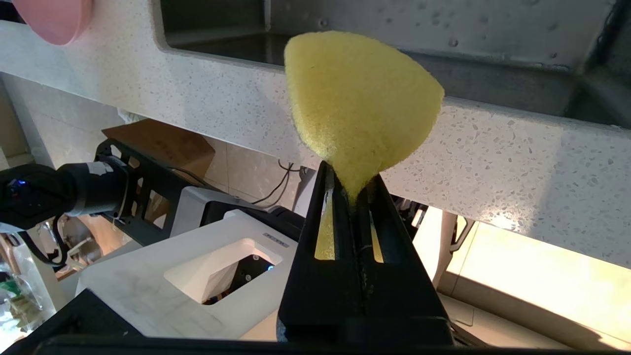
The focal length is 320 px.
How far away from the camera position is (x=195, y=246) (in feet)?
1.16

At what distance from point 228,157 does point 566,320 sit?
1554 millimetres

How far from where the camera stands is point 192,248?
34.7 centimetres

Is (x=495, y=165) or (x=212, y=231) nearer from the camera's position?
(x=495, y=165)

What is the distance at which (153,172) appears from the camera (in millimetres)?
531

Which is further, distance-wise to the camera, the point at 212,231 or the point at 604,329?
the point at 604,329

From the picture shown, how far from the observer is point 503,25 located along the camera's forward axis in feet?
1.28

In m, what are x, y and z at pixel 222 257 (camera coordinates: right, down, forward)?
(-0.112, 0.095, 0.380)

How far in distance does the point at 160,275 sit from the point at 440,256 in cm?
93.1

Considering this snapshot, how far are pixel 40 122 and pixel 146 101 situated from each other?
275.8 centimetres

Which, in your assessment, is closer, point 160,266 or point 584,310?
point 160,266

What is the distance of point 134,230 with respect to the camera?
0.56 metres

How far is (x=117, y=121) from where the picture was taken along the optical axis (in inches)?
75.95

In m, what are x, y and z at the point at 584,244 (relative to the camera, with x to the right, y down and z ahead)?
(0.215, 0.053, 0.253)

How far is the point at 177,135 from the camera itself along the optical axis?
5.169 feet

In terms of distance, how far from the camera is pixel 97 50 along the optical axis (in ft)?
1.51

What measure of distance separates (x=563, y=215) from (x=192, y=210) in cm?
45.9

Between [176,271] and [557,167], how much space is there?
34.2 cm

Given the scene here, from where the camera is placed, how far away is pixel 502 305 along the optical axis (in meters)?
1.20

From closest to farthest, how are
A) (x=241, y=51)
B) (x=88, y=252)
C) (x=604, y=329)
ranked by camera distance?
(x=241, y=51)
(x=604, y=329)
(x=88, y=252)

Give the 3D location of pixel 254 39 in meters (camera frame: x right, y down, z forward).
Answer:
(-0.099, -0.219, 0.503)

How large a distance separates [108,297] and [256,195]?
1.40 metres

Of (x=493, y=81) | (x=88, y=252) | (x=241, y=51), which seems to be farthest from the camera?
(x=88, y=252)
